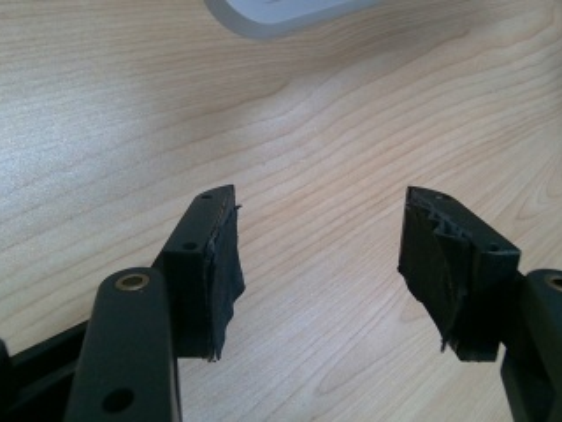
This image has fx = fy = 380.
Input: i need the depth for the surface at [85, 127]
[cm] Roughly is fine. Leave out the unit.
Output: 13
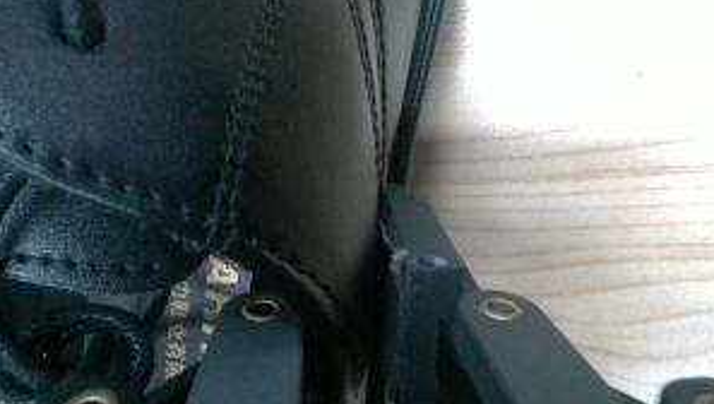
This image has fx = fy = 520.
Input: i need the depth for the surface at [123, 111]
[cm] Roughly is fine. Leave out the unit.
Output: 6
